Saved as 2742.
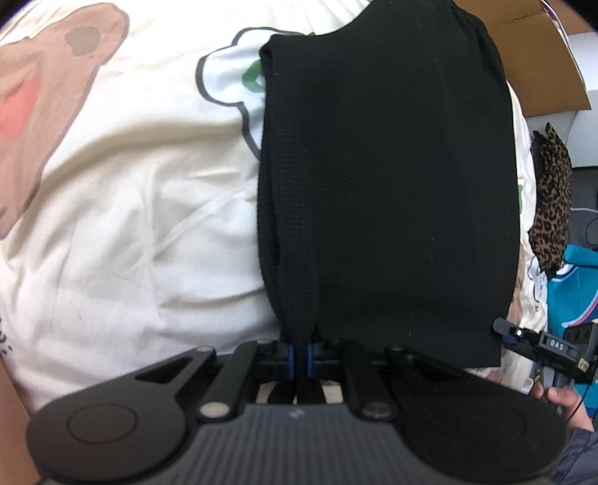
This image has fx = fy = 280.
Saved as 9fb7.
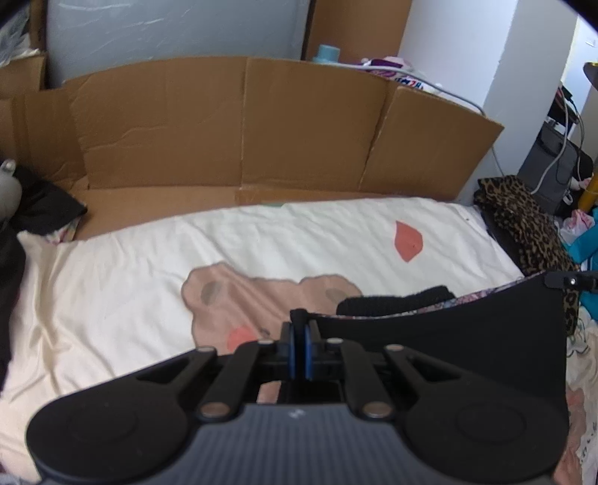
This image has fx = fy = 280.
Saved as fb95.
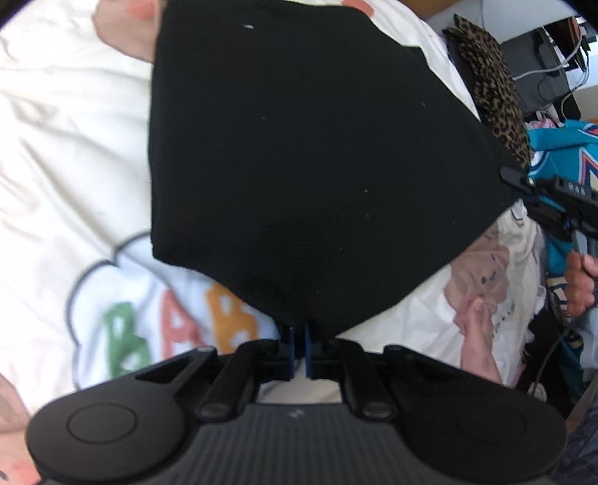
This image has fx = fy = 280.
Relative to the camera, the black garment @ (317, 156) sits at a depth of 164 mm.
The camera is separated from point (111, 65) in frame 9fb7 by 264 mm.
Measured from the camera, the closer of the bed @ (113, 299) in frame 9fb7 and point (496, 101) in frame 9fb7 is the bed @ (113, 299) in frame 9fb7.
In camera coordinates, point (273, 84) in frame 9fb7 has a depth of 331 mm.
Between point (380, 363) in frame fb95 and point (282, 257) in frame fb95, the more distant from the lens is point (282, 257) in frame fb95.
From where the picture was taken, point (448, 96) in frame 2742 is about 190 mm away.
